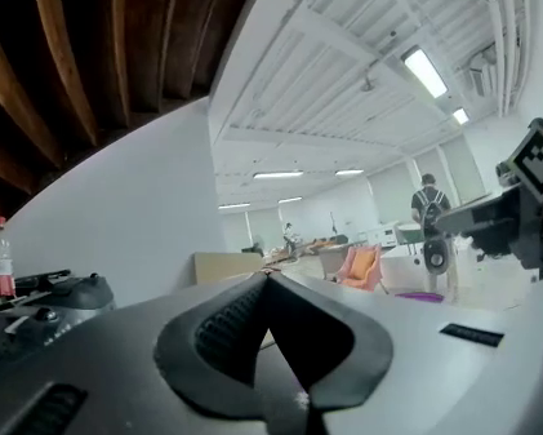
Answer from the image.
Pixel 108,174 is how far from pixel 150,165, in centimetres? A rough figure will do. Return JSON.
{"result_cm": 30}
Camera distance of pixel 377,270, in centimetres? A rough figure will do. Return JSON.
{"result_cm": 295}
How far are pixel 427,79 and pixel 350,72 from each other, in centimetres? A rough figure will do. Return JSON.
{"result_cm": 84}
